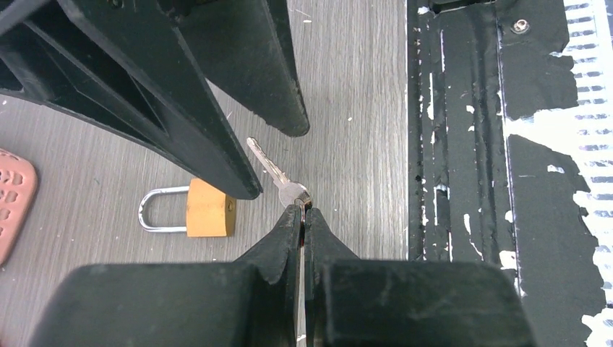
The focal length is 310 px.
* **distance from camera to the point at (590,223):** 0.199 m
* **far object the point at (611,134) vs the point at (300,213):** the point at (611,134)
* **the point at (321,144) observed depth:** 0.280 m
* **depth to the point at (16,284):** 0.377 m
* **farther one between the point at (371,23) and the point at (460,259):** the point at (371,23)
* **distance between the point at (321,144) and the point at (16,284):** 0.412 m
